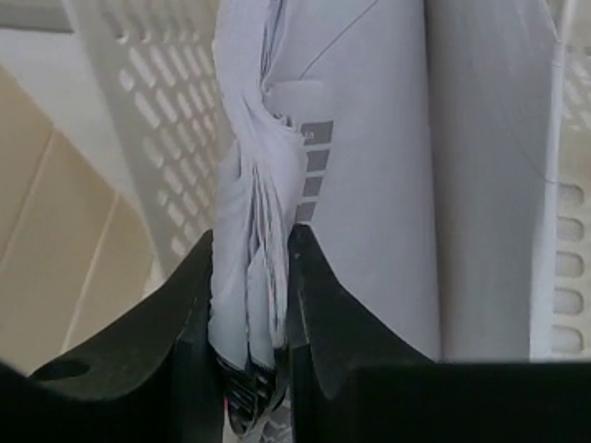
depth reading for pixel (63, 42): 539 millimeters
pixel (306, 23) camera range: 137 millimeters
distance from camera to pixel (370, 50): 149 millimeters
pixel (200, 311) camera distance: 98 millimeters
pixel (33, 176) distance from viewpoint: 294 millimeters
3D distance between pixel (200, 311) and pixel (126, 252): 319 millimeters
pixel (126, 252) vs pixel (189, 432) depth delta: 324 millimeters
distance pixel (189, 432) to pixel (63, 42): 525 millimeters
